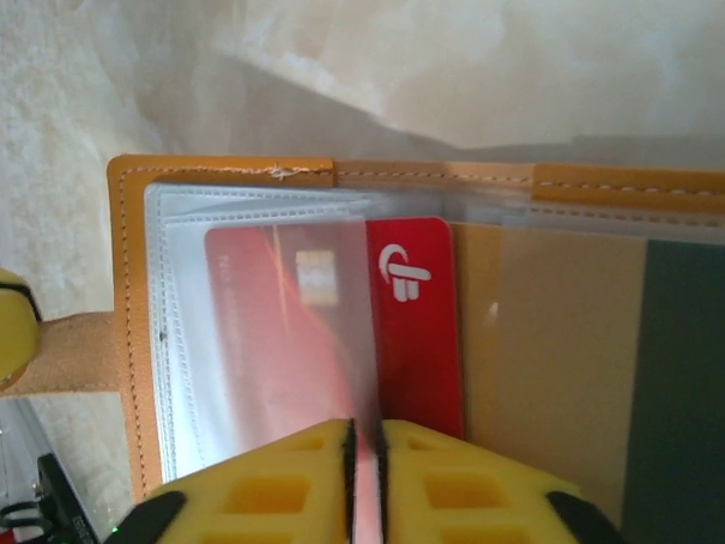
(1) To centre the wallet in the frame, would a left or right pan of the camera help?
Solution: right
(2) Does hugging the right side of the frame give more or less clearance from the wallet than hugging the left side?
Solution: less
